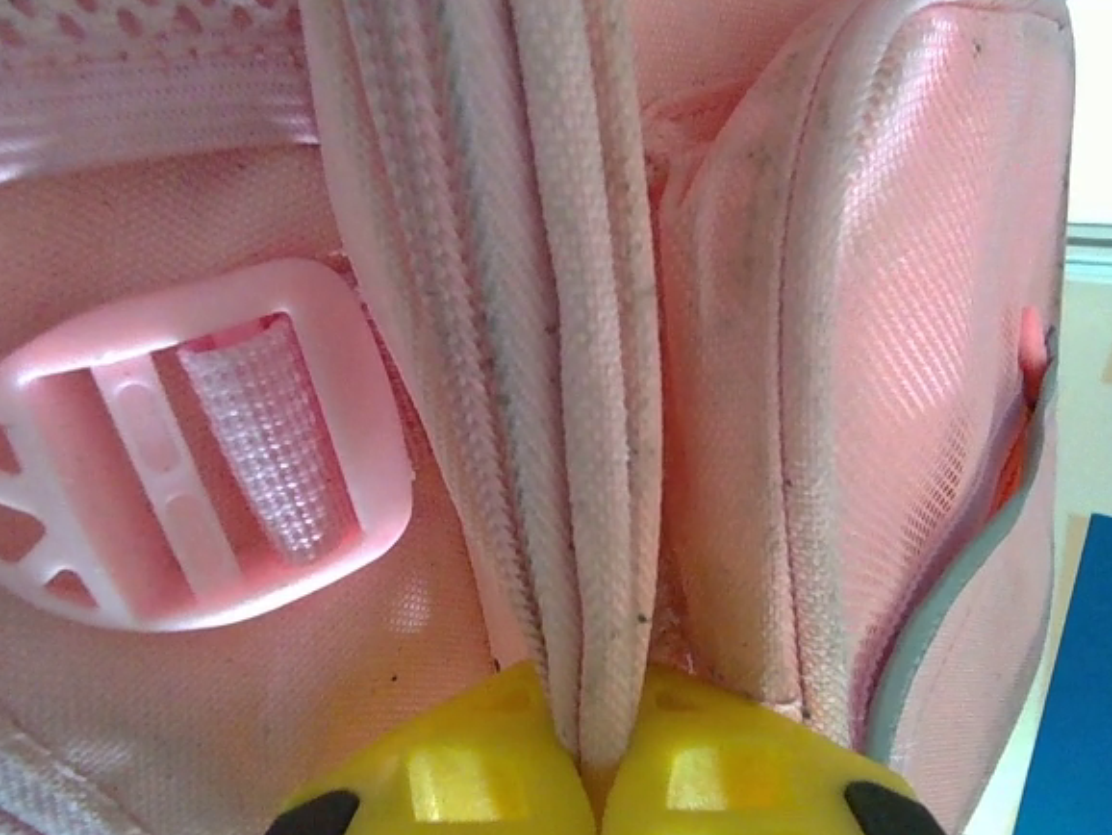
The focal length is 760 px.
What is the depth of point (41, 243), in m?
0.072
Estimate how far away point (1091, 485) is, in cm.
64.9
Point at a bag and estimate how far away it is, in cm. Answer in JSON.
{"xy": [630, 347], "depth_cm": 7.0}
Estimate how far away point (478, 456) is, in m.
0.071
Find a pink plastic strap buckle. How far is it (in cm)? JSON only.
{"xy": [266, 493], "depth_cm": 8.3}
